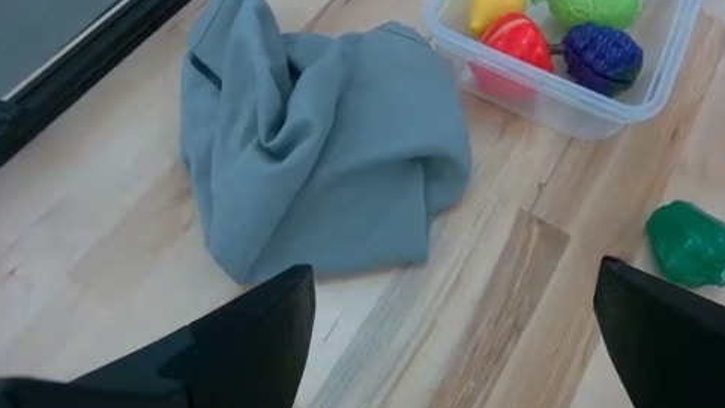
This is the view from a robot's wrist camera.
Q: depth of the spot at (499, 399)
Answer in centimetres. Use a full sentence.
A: The spot at (499, 399) has a depth from the camera of 28 cm.
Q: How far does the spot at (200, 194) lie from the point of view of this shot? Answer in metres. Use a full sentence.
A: Along the camera's viewing axis, the spot at (200, 194) is 0.31 m out.
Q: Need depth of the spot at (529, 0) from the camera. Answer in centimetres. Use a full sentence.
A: Relative to the camera, the spot at (529, 0) sits at a depth of 40 cm.
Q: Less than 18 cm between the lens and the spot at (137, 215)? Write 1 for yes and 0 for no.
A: 0
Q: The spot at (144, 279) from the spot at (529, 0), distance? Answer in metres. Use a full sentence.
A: Between the spot at (144, 279) and the spot at (529, 0), the distance is 0.36 m.
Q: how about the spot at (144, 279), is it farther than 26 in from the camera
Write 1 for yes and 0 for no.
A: 0
